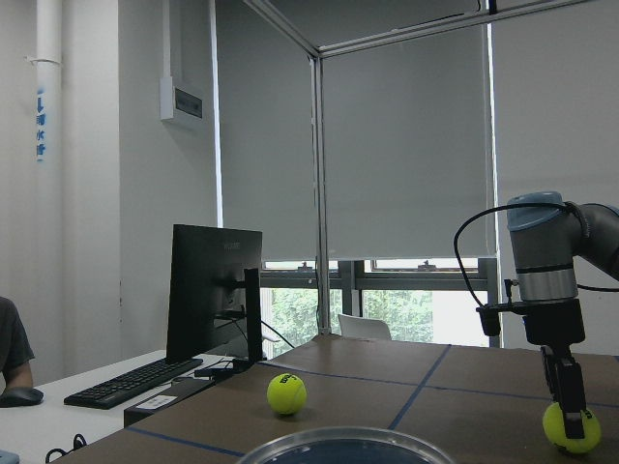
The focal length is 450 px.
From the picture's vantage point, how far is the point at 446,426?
708 millimetres

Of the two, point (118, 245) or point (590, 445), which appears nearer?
point (590, 445)

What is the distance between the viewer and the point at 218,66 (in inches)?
121.88

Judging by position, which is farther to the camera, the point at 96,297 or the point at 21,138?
the point at 21,138

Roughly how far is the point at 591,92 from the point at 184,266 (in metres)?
2.22

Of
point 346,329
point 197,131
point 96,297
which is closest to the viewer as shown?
point 346,329

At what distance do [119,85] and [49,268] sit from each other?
1.02m

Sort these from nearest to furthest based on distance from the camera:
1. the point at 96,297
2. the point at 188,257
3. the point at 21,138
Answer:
the point at 188,257, the point at 96,297, the point at 21,138

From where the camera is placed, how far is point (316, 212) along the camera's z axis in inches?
57.00

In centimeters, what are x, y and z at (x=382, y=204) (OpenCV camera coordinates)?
(43.0, -17.3, 264.9)

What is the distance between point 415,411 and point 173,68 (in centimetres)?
249.7

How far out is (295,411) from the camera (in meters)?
0.77

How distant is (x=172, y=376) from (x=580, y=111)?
88.62 inches

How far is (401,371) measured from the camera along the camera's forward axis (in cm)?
101.4

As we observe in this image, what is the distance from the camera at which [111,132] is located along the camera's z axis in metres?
2.33

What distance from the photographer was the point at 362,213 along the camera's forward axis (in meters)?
2.69

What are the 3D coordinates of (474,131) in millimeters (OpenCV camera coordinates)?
(910, -563, 2480)

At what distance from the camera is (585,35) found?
225.0 cm

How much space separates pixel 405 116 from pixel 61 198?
1.96m

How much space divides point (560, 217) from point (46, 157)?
2.45 m

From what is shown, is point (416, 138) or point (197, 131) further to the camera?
point (197, 131)

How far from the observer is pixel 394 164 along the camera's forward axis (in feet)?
8.62

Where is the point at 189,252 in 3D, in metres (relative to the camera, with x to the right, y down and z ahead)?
(-0.283, 0.045, 1.053)
